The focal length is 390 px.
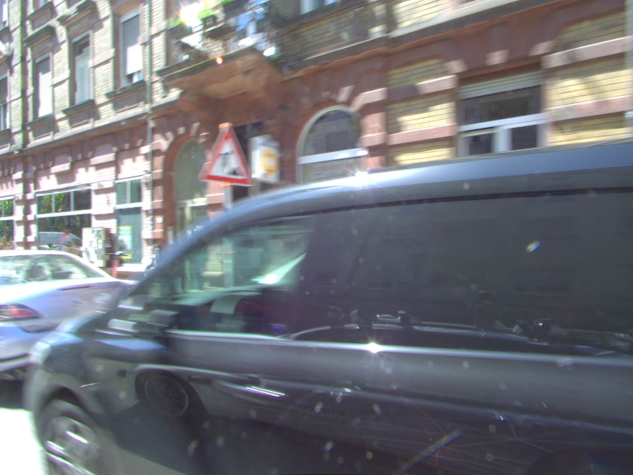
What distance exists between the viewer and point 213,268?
171 centimetres

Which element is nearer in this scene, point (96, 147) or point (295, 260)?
point (295, 260)

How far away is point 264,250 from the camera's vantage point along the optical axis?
1651 mm

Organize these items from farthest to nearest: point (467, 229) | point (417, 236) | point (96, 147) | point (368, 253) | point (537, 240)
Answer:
point (96, 147), point (368, 253), point (417, 236), point (467, 229), point (537, 240)

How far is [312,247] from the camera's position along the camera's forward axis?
164 cm

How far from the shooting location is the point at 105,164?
11049 millimetres

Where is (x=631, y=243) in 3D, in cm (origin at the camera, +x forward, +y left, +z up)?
(108, -88, -2)

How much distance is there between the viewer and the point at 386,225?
1399mm

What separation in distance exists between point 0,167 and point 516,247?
60.1 feet

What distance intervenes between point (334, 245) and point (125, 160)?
10.7m

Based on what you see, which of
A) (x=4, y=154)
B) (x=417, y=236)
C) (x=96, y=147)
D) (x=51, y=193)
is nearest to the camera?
(x=417, y=236)

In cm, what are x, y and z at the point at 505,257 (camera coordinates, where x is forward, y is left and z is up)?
(115, -56, -6)

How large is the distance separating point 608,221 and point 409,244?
0.56 meters

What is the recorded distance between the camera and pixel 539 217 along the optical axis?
123cm

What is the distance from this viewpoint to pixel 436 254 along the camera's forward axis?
4.00 feet

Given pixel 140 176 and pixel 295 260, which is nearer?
pixel 295 260

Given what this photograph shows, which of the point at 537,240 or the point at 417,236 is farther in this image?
the point at 417,236

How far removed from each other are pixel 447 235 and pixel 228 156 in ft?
27.0

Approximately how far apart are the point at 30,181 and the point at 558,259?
1644 centimetres

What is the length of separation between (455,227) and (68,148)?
13837mm

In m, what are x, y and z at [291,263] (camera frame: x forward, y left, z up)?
(1.58, 0.10, -0.10)

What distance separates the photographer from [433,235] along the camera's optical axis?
4.21 ft

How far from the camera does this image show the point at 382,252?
52.7 inches
